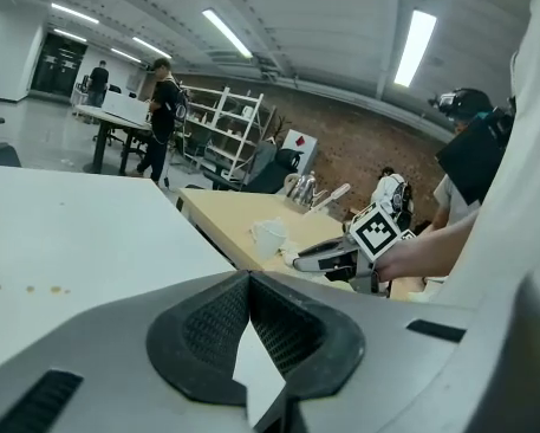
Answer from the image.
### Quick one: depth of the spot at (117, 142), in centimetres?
268.9 cm

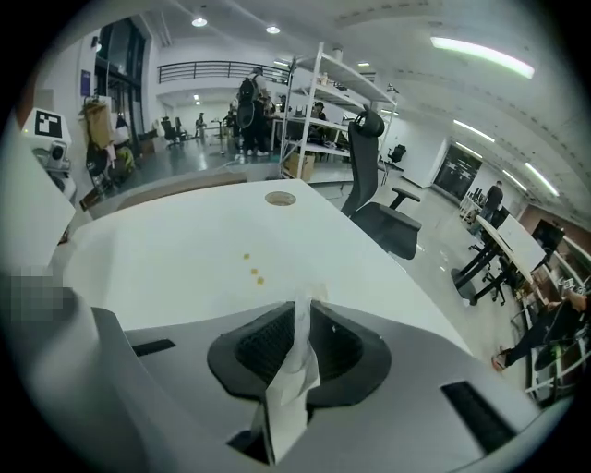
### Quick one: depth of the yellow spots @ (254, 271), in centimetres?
13.8 cm

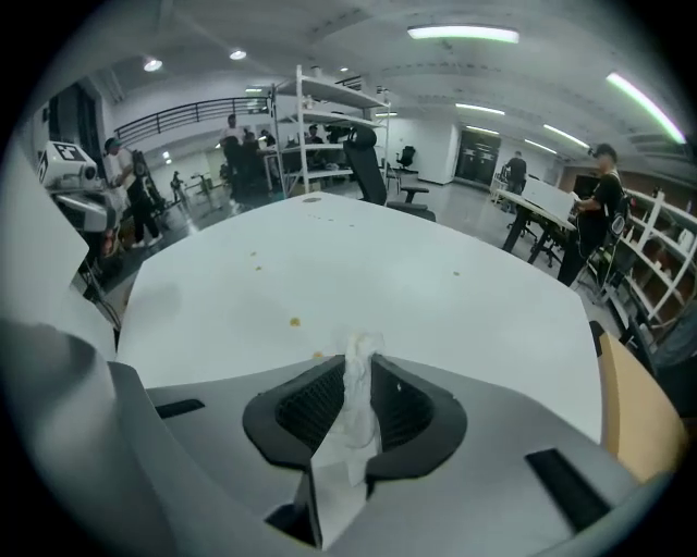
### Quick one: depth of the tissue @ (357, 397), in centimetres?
9.6 cm

